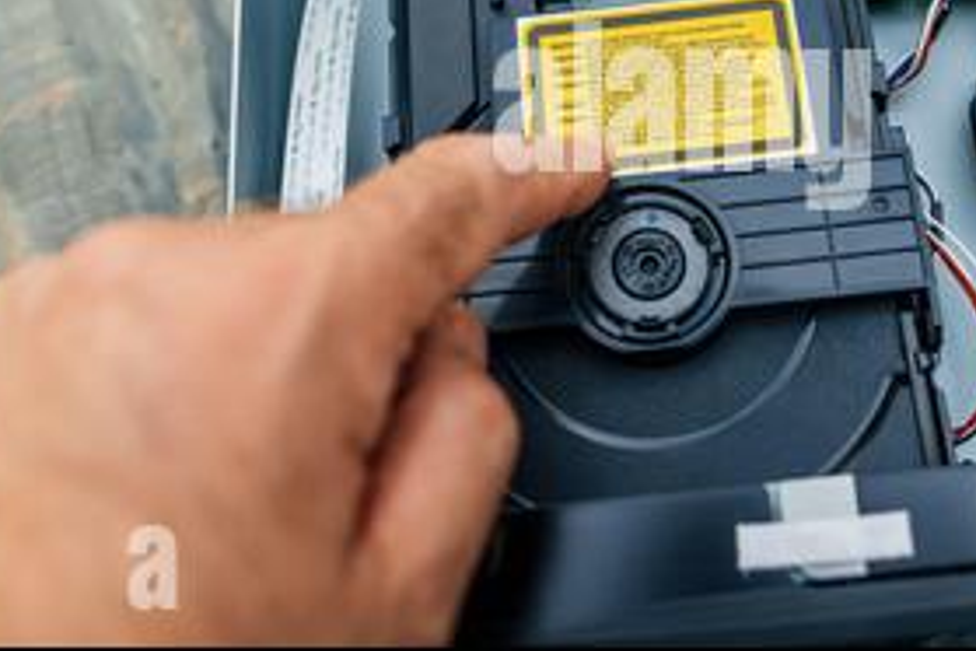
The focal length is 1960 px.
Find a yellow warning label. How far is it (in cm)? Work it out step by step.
Location: (673, 82)
Edge pixels: (522, 75), (806, 85)
Span in the image = √((806 − 522)² + (85 − 75)²) = 284 px
True span ≈ 6.9 cm
Depth = focal length × true span / span in the image = 1960 × 6.9 / 284 = 47.6 cm
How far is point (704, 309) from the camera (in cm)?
45.2
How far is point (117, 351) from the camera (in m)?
0.349
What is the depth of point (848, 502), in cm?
40.3
